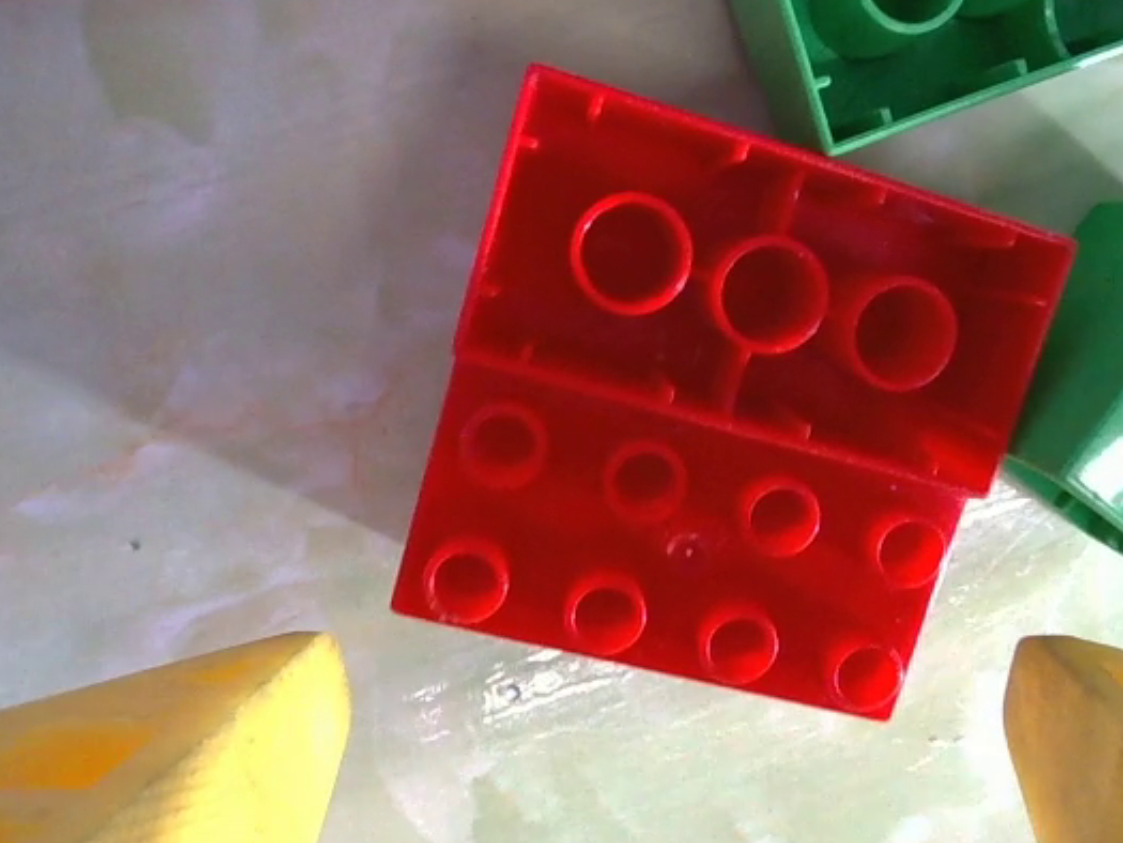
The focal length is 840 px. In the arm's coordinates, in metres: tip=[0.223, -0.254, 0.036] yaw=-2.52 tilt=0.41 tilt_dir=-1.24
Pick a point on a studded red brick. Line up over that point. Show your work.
Studded red brick: at (666, 568)
Where the gripper would land: (670, 608)
Offset right in the image ≈ 0.000 m
Offset up in the image ≈ 0.005 m
Image right, in the arm's axes = (cos(yaw), sin(yaw)) = (cos(-2.52), sin(-2.52)) = (-0.813, -0.582)
Image up, in the arm's axes = (-sin(yaw), cos(yaw)) = (0.582, -0.813)
Move = offset right × image right + offset up × image up = 0.000 × (-0.813, -0.582) + 0.005 × (0.582, -0.813) = (0.003, -0.004) m
New position = tip + move = (0.223, -0.254) + (0.003, -0.004) = (0.226, -0.258) m
Length of the move = √(0.003² + (-0.004)²) = 0.005 m
Already lined up (within 0.02 m)? 0.005 < 0.02, so yes
